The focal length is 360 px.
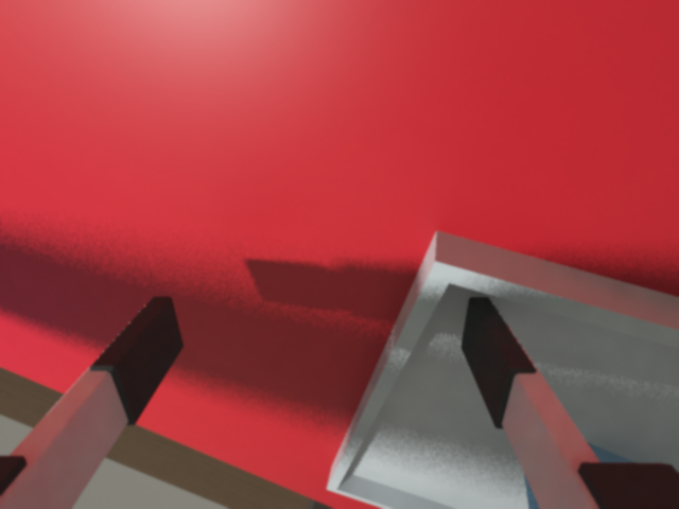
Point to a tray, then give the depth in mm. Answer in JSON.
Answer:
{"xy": [446, 408], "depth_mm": 183}

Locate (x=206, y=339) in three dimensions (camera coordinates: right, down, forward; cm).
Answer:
(-7.5, 4.8, 20.2)

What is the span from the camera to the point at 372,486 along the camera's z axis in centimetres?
26.9

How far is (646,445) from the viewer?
163 millimetres

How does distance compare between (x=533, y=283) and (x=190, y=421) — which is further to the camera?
(x=190, y=421)

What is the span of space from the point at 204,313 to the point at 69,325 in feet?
0.375

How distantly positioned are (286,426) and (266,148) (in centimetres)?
20.7

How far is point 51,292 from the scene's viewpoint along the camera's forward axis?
0.209 meters

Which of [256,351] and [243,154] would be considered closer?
[243,154]

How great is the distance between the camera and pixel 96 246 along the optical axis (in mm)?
171

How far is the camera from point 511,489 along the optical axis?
0.224 meters

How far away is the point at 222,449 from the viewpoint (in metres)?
0.316

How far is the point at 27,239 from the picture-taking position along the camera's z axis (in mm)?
180

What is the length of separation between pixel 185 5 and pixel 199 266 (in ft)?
0.329

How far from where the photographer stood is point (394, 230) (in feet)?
0.408

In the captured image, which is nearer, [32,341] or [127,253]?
[127,253]

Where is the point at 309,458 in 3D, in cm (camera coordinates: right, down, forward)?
(-2.4, 16.0, 28.1)

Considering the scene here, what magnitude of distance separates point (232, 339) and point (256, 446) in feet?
0.483
